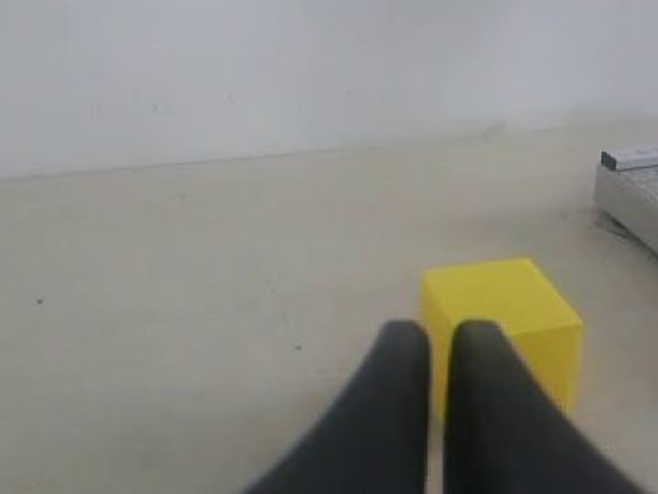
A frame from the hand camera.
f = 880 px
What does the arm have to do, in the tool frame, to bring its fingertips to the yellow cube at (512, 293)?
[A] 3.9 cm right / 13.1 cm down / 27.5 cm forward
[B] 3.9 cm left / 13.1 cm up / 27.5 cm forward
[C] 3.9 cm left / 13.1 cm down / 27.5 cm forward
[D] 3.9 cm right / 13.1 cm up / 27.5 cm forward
A
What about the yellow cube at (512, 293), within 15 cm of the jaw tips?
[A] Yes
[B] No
B
